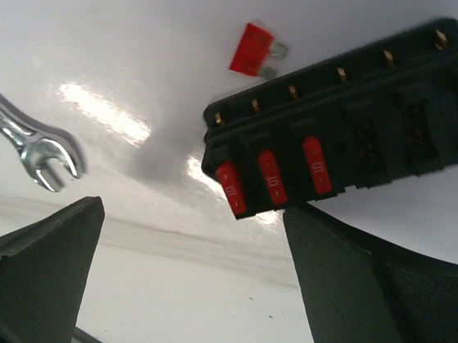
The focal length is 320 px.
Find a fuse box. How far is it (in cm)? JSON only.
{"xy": [366, 118], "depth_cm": 10.7}
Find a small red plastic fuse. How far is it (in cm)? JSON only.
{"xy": [312, 147], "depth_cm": 11.2}
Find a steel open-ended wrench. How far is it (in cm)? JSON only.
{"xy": [38, 143], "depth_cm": 16.7}
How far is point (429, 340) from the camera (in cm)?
6.1
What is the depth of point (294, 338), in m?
0.19
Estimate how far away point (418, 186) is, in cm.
13.5
